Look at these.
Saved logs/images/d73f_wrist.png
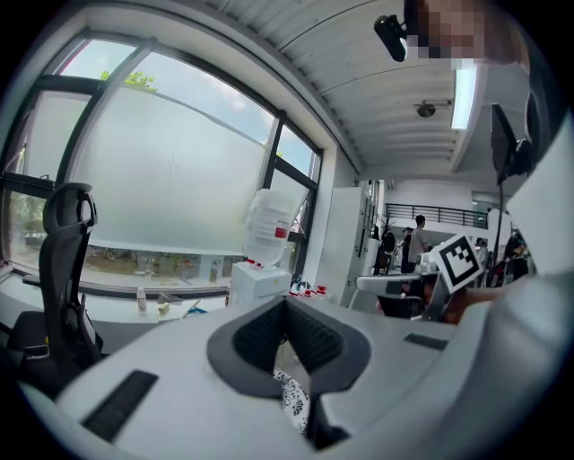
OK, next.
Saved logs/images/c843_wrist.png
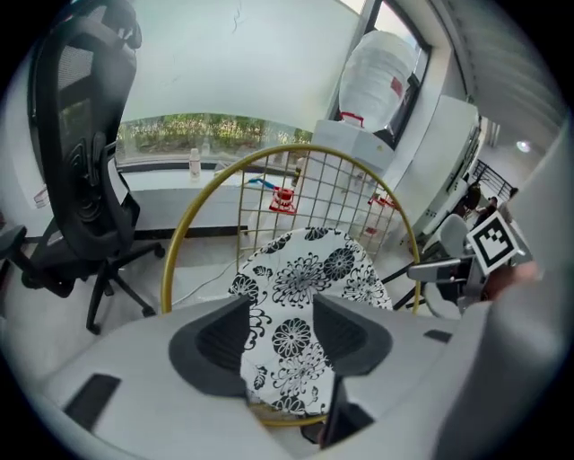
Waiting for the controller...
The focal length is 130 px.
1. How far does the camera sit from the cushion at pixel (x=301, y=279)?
Approximately 28 cm.
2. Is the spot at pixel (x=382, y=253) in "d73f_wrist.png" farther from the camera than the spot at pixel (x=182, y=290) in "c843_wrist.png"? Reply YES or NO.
YES.
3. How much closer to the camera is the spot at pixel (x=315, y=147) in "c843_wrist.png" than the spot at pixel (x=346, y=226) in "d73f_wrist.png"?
138 cm.
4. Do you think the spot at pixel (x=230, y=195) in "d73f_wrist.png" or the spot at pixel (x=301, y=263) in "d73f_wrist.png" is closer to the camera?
The spot at pixel (x=230, y=195) in "d73f_wrist.png".
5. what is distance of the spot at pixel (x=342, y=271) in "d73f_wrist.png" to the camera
Approximately 156 cm.
